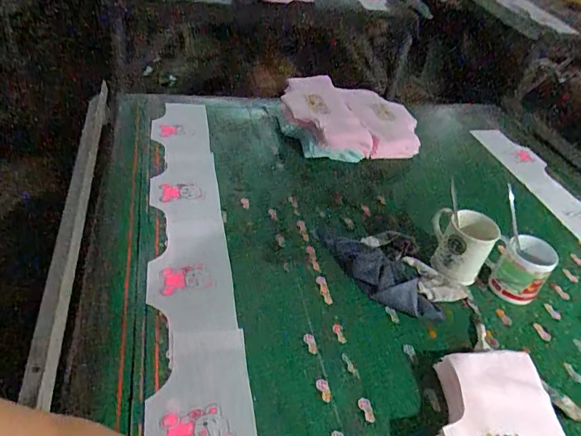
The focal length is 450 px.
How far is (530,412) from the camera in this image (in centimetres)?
60.5

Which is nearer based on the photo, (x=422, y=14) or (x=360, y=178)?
(x=360, y=178)

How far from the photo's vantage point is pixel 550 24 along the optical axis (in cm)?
194.7

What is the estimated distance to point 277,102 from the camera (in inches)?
46.69

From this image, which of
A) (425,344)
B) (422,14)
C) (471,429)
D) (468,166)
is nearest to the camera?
(471,429)

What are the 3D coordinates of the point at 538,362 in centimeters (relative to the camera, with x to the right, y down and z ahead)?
(39.6, 23.0, 72.3)

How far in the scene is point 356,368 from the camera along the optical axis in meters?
0.67

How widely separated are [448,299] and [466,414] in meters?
0.23

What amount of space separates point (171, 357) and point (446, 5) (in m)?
2.15

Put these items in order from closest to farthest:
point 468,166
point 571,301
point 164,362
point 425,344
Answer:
point 164,362, point 425,344, point 571,301, point 468,166

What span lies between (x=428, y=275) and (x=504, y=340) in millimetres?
159

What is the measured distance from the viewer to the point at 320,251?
0.84m

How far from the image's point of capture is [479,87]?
7.417 ft

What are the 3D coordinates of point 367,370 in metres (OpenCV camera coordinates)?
(0.114, 0.224, 0.666)

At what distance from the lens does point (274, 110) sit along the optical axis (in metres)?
1.19

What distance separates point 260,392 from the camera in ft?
2.08

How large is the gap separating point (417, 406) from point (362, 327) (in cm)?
14.6

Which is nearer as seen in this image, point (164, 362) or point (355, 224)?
point (164, 362)

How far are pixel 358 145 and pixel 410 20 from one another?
4.413 feet

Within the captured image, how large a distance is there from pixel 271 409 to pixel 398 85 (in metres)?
2.14

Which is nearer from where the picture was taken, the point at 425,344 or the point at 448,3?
the point at 425,344

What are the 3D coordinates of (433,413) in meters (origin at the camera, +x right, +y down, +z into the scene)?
(0.193, 0.264, 0.611)

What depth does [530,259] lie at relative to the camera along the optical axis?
788 mm
